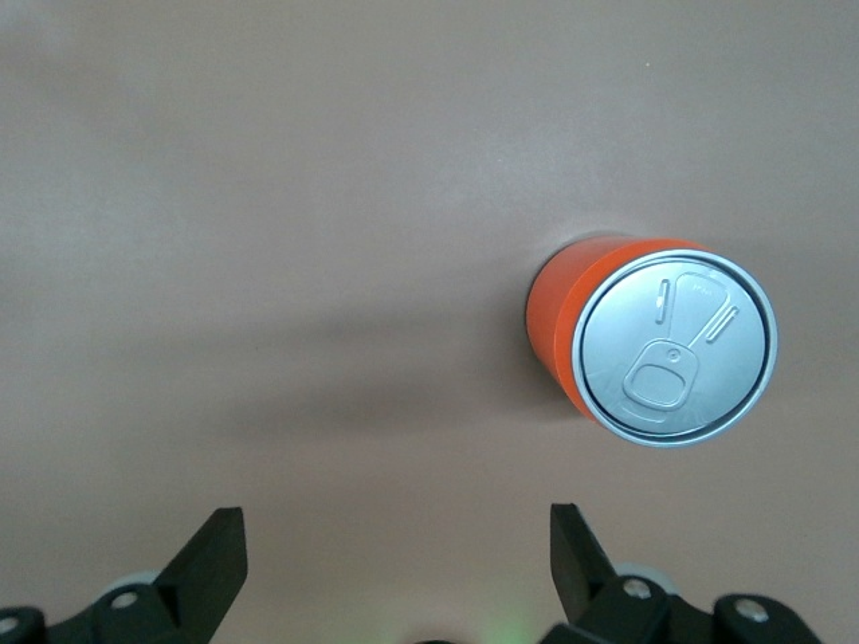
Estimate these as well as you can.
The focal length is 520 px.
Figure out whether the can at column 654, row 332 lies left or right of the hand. right
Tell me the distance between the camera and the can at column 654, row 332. 43.2 cm
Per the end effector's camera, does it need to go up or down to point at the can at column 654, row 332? up
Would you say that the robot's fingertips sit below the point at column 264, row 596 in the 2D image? no
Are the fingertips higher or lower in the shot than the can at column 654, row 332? lower
